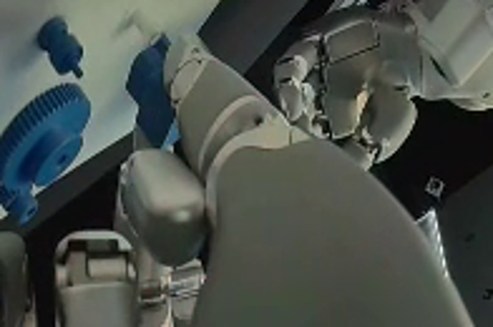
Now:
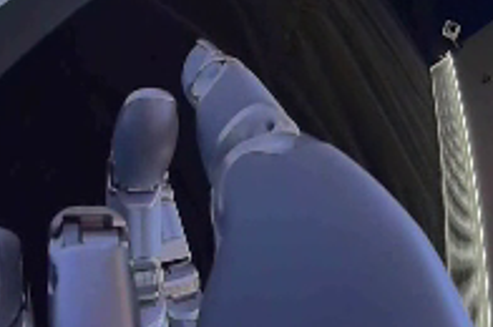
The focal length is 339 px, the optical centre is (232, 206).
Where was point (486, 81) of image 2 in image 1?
[469, 239]
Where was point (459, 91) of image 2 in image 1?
[442, 249]
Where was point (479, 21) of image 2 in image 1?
[463, 178]
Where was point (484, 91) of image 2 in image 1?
[467, 250]
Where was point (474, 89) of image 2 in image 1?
[457, 247]
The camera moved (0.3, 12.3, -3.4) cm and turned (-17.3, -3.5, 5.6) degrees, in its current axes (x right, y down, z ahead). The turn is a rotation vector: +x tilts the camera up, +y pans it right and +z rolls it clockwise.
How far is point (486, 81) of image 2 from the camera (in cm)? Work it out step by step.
In image 1: (469, 239)
Lens distortion: too large to triangulate
Depth ≈ 195.8 cm
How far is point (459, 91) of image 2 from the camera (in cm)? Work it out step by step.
In image 1: (442, 249)
Lens distortion: too large to triangulate
Depth ≈ 212.7 cm
